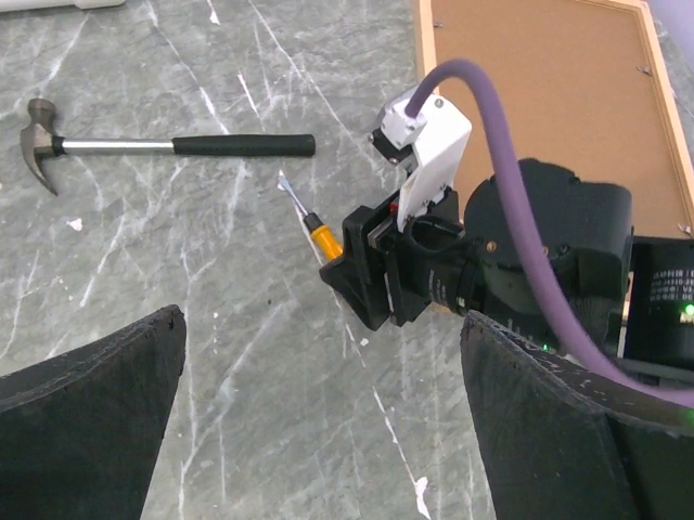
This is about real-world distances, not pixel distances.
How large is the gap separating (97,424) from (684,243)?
10.55 inches

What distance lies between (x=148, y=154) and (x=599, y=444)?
421mm

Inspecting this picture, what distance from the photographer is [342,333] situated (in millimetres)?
405

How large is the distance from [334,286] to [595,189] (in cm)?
22.4

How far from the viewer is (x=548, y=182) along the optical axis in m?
0.209

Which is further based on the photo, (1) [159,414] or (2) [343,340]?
(2) [343,340]

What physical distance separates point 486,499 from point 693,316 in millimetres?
251

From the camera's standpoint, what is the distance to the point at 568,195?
201mm

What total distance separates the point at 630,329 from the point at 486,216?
0.100 metres

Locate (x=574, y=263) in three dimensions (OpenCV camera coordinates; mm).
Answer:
(96, 2, 198)

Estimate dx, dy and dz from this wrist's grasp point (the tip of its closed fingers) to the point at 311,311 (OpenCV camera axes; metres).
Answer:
(-0.023, 0.026, 0.255)

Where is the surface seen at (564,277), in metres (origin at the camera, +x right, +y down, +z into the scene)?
(0.095, 0.008, 0.205)

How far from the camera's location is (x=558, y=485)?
82mm

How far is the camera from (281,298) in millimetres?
401

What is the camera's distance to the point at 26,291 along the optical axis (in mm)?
353

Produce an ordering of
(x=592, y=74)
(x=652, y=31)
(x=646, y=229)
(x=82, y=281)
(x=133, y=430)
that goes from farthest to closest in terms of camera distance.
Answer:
(x=652, y=31)
(x=592, y=74)
(x=646, y=229)
(x=82, y=281)
(x=133, y=430)

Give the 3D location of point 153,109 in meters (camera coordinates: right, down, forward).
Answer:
(-0.178, -0.138, 0.426)

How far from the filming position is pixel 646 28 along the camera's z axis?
2.024 ft

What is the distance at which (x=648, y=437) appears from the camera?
0.058 metres

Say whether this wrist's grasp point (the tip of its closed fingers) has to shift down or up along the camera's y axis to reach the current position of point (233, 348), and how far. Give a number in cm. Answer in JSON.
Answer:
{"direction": "down", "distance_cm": 5.3}

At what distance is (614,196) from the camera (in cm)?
19.3

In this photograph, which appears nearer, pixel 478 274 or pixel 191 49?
pixel 478 274

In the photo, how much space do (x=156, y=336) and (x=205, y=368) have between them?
26.2 centimetres

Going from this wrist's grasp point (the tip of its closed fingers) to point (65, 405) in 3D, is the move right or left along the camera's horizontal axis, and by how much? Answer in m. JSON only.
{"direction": "left", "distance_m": 0.043}

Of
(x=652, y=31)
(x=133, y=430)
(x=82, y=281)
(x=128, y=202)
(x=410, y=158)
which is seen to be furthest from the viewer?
(x=652, y=31)

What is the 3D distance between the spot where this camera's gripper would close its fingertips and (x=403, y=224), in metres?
0.155

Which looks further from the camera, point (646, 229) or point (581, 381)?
point (646, 229)
